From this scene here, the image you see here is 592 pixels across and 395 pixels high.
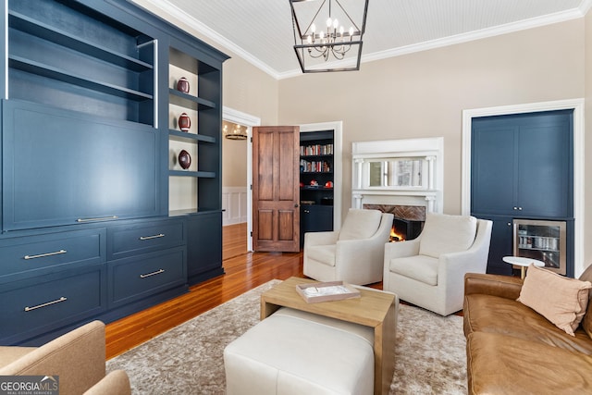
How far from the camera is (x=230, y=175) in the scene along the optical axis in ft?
27.9

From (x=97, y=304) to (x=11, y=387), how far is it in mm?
1911

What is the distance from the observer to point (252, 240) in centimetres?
527

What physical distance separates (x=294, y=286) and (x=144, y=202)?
5.81 ft

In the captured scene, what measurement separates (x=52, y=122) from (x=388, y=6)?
12.3 ft

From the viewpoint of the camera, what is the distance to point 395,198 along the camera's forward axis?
4.87 meters

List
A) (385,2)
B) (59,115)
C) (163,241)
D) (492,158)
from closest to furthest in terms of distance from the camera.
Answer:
(59,115)
(163,241)
(385,2)
(492,158)

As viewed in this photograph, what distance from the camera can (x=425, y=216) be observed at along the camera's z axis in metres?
4.57

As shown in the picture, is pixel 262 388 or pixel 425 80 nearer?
pixel 262 388

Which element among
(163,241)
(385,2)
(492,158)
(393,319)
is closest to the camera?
(393,319)

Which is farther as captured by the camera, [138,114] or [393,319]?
[138,114]

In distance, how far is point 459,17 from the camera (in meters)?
3.83

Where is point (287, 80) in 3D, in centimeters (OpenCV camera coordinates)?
(-17, -229, 577)

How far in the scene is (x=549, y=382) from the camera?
3.70ft

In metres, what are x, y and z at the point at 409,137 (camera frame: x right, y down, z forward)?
(1.82, -0.97, 4.71)

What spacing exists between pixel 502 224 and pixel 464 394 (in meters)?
3.28

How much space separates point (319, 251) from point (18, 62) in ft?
10.4

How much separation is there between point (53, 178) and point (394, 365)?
9.10 feet

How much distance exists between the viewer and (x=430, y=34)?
428 cm

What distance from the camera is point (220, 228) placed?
3.88 meters

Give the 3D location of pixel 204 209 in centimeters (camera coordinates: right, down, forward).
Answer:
(-120, 16, 387)

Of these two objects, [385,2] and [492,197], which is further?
[492,197]

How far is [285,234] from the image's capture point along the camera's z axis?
5152 millimetres
